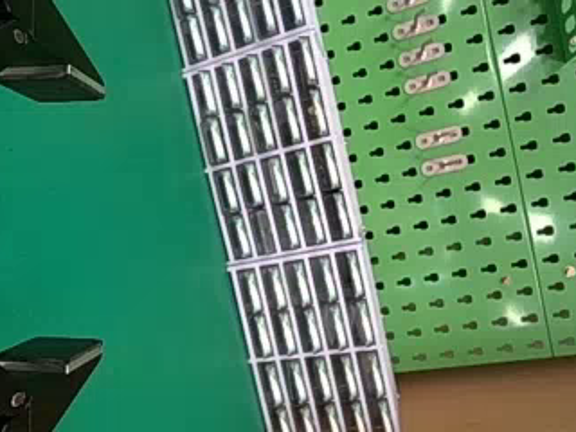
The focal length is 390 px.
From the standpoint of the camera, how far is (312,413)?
2.075 feet

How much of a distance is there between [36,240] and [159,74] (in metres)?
0.34

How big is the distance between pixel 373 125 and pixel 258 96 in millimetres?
239

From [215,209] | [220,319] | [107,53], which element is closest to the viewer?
[107,53]

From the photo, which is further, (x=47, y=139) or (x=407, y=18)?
(x=407, y=18)

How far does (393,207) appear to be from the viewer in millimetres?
731

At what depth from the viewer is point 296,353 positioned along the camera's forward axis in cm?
63.2

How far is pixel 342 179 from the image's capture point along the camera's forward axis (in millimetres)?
598

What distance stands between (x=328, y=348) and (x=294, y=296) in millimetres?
99

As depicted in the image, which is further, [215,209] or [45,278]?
[215,209]

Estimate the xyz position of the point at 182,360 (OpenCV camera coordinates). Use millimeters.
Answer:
(-132, 182, 483)

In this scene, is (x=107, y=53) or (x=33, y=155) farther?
(x=107, y=53)

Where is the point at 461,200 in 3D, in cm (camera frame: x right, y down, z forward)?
(31.1, -2.7, 70.1)

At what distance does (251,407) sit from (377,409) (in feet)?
0.67

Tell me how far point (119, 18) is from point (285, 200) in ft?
1.11

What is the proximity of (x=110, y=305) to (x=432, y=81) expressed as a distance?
0.63 m

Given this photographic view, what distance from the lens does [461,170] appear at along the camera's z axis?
0.70m

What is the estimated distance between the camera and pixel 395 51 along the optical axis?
0.70 m

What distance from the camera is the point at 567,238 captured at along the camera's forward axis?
2.182 feet

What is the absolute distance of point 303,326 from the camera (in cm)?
62.7

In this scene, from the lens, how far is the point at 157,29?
592mm

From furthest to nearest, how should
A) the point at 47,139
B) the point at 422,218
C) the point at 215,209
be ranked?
the point at 422,218
the point at 215,209
the point at 47,139

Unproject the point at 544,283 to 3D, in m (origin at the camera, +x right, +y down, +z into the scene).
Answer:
(0.448, 0.118, 0.681)
